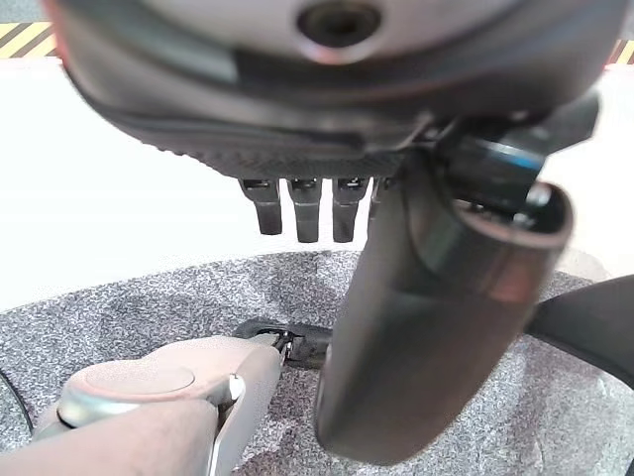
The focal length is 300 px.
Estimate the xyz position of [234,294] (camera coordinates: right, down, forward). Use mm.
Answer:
(-156, 67, 488)

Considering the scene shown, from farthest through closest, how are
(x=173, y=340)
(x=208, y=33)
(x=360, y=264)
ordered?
(x=173, y=340)
(x=360, y=264)
(x=208, y=33)

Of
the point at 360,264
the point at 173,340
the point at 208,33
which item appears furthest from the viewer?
the point at 173,340

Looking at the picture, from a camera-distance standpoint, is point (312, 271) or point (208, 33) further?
point (312, 271)

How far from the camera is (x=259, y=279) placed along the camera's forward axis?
498 millimetres

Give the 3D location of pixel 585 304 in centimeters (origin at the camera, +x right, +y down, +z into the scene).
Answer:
(37.6, 7.7, 44.7)

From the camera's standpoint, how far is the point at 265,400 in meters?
0.269

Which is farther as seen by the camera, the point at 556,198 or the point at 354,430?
the point at 354,430

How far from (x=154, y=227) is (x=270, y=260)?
193mm

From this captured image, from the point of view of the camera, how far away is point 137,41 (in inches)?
1.80

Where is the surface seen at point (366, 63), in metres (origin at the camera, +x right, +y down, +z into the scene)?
(0.006, -0.030, 0.048)

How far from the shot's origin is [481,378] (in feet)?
0.217

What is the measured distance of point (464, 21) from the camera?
0.141 feet

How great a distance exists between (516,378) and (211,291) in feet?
1.798

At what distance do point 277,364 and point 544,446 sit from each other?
1.751 ft

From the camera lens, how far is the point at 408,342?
0.200 ft

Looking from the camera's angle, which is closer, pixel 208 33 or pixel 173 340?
pixel 208 33

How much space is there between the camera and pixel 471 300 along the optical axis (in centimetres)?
5.4

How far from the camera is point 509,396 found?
53.3cm

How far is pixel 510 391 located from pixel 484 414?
0.209 feet

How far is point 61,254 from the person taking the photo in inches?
18.18

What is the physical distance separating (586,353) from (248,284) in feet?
1.624

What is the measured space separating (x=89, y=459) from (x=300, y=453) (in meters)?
0.438
